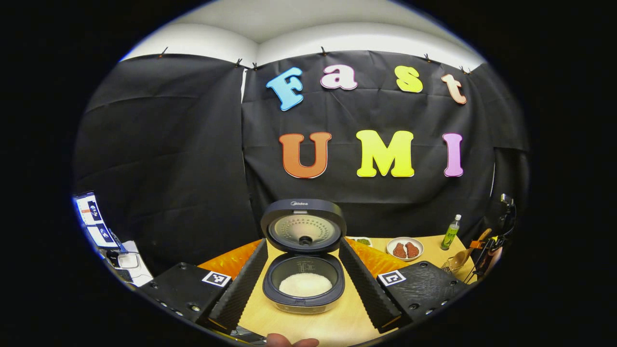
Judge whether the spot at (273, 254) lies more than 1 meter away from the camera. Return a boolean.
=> False
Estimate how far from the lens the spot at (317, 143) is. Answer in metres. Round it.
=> 0.88 meters.
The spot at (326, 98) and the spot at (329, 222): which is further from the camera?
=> The spot at (326, 98).
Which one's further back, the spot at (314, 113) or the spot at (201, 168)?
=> The spot at (314, 113).
